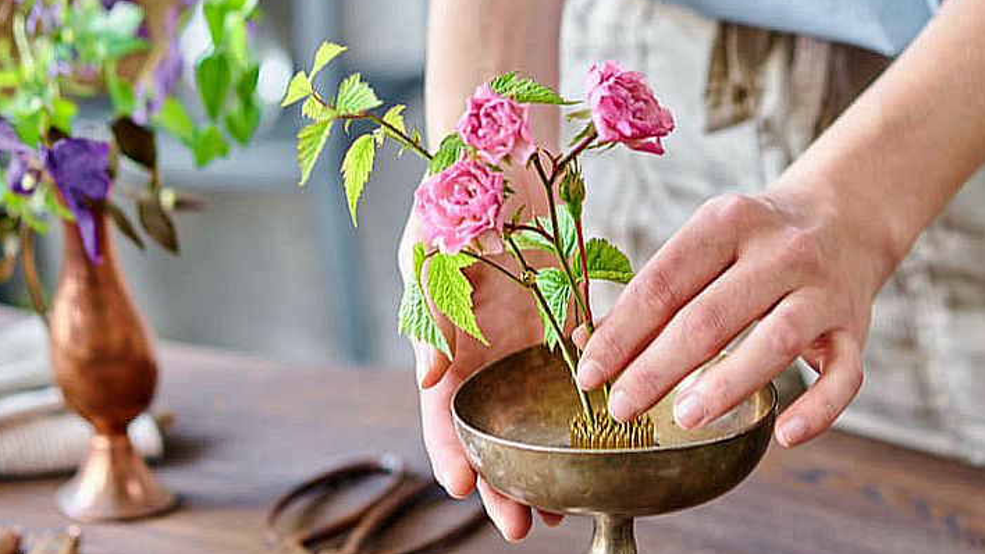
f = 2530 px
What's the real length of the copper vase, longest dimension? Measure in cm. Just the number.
15.9
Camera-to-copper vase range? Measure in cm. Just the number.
131.5
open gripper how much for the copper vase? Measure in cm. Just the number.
5.3
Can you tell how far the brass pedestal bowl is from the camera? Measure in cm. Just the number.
102.4
